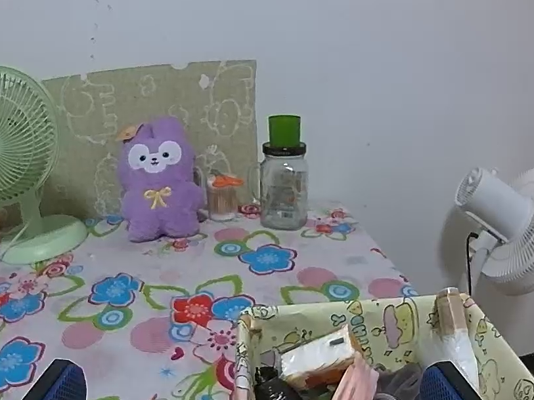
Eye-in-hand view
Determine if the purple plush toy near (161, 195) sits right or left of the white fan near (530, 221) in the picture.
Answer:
Left.
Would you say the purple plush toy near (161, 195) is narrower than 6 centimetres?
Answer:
No.
